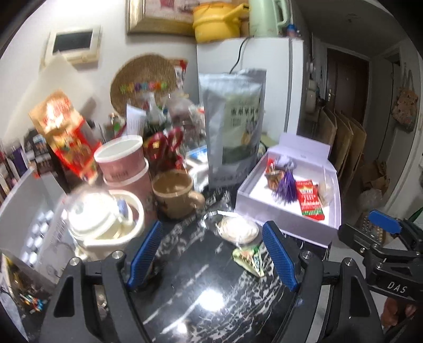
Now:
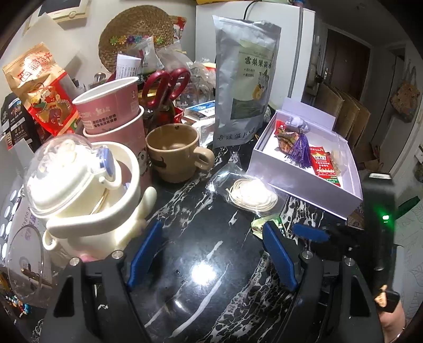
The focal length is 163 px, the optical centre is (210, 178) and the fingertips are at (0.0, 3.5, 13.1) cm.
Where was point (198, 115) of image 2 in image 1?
[196, 160]
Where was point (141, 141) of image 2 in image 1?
[147, 188]
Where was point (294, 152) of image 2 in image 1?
[279, 189]
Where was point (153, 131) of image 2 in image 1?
[158, 178]
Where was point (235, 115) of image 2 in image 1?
[226, 161]
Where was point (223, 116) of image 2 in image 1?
[215, 162]
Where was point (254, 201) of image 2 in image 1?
[236, 234]
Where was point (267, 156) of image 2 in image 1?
[248, 198]
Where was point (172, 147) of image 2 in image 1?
[173, 189]
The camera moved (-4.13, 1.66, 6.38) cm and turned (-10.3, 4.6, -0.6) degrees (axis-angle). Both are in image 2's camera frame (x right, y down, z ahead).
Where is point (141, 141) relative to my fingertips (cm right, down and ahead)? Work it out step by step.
In image 1: (147, 188)
Lens distortion: too large to triangulate
Depth by eye ≈ 19.5 cm
Right of the camera ≈ -9.0 cm
Down from the camera ≈ -4.9 cm
Offset = (right, down, depth) - fingertips = (-9.0, -4.9, 19.5) - (0.0, 3.5, 13.1) = (-9.0, -8.4, 6.4) cm
Between the fingers? no
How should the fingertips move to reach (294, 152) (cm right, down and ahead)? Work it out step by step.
In image 1: (279, 189)
Lens distortion: too large to triangulate
Depth by eye ≈ 29.3 cm
Right of the camera ≈ 16.8 cm
Down from the camera ≈ -5.3 cm
Offset = (right, down, depth) - fingertips = (16.8, -5.3, 29.3) - (0.0, 3.5, 13.1) = (16.8, -8.8, 16.2) cm
Between the fingers? no
